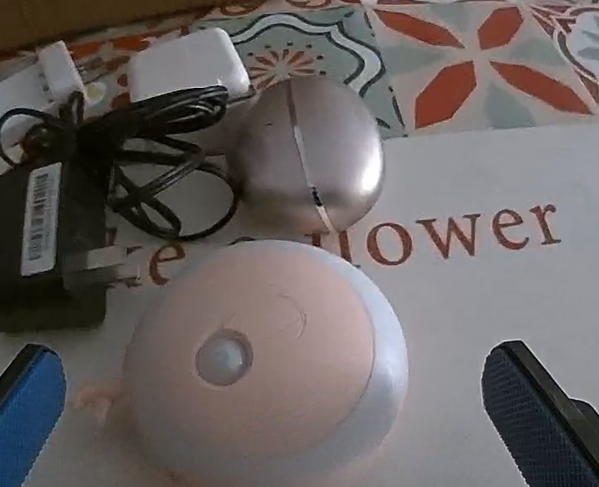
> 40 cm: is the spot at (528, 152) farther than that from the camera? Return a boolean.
False
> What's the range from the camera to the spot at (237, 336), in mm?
114 mm.
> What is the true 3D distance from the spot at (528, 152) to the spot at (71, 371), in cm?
18.0 cm.
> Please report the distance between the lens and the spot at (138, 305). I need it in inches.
6.2 in.
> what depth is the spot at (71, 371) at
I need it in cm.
14.6 cm.
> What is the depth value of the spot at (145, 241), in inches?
6.8 in.
